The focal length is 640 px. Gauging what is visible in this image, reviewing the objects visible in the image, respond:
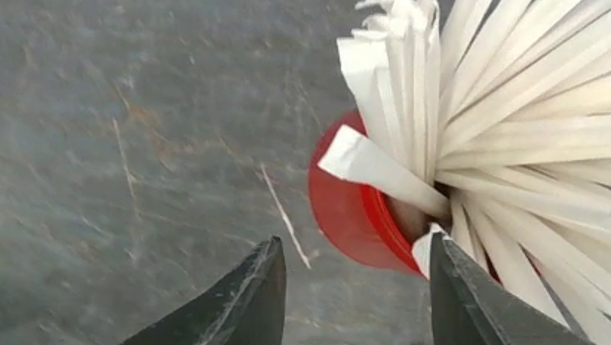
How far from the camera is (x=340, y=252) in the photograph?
400mm

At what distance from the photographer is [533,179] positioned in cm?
26.5

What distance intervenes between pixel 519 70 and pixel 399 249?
8.7cm

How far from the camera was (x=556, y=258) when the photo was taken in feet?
0.739

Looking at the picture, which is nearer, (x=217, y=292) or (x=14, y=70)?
(x=217, y=292)

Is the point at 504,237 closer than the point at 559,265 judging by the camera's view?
No

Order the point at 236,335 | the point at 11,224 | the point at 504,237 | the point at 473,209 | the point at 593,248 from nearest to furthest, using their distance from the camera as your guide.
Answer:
the point at 236,335 < the point at 593,248 < the point at 504,237 < the point at 473,209 < the point at 11,224

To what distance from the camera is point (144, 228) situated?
38.2 centimetres

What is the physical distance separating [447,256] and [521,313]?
3.2 centimetres

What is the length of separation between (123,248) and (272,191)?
9.2 cm

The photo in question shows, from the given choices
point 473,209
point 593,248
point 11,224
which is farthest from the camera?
point 11,224

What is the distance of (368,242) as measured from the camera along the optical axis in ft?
1.049

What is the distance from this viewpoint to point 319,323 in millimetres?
394

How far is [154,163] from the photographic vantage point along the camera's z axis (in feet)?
1.269

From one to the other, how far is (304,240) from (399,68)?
214mm

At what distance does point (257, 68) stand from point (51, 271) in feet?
0.549

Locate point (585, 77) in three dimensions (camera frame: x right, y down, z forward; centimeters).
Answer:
(11.1, -3.8, 24.4)

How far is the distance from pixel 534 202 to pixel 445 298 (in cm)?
14.9

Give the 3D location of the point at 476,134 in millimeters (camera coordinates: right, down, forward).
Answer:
(77, -17, 280)

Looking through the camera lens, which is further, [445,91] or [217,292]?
[445,91]

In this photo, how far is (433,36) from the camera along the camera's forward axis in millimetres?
199

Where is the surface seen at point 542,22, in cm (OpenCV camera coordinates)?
(9.0, -5.7, 23.5)

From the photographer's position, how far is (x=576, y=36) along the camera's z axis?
0.229m
